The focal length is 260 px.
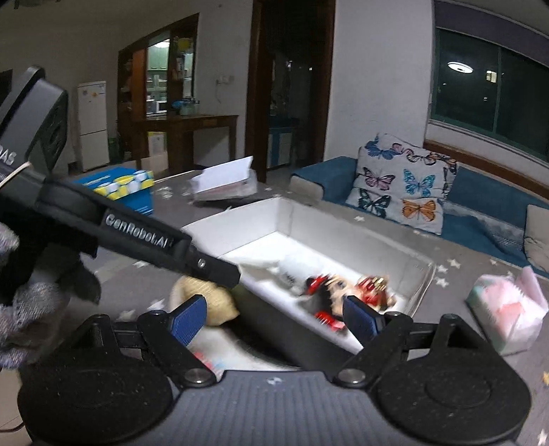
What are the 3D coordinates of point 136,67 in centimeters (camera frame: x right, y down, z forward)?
(-232.7, -266.0, 342.8)

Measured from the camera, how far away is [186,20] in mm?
2481

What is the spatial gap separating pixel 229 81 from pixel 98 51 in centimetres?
306.6

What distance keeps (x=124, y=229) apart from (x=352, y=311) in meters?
0.12

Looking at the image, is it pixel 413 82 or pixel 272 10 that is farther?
pixel 272 10

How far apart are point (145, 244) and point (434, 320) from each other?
1.176ft

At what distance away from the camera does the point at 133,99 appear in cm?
362.8

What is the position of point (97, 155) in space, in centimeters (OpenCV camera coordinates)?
(-288.3, -113.3, 349.2)

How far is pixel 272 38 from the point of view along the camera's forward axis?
227.2cm

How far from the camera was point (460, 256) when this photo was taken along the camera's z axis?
0.46 metres

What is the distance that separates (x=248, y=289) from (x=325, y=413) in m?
0.21

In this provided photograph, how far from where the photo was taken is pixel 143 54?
10.925ft

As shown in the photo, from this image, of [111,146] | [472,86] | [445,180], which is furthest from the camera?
[111,146]

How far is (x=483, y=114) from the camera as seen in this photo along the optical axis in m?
1.75

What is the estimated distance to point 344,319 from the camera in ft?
0.42

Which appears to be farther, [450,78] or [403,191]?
[450,78]

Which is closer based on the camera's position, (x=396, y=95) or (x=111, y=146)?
(x=396, y=95)

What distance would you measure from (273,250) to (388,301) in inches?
8.40

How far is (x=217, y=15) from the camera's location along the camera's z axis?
7.274 ft

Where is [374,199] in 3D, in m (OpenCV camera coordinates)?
(0.607, -0.149, 1.524)

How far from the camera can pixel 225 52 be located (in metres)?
2.35

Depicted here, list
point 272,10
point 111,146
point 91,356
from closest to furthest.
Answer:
point 91,356
point 272,10
point 111,146

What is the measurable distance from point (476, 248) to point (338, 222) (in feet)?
4.40
